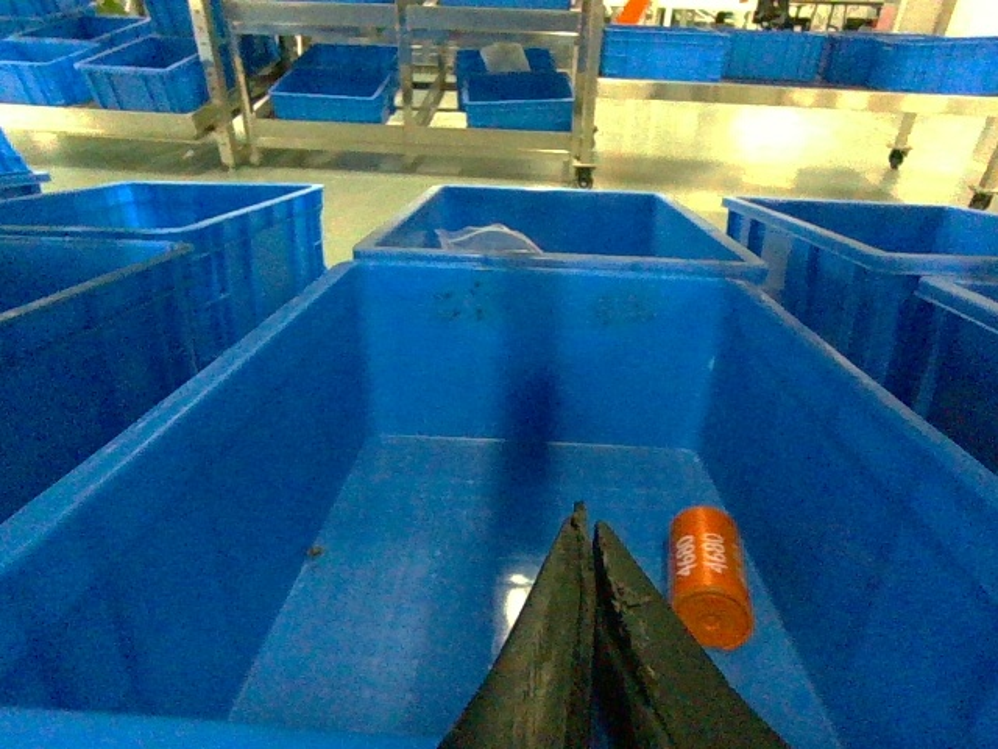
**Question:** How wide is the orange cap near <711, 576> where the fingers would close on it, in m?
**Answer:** 0.042

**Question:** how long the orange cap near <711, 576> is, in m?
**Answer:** 0.085

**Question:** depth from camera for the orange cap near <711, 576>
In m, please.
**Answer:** 0.347

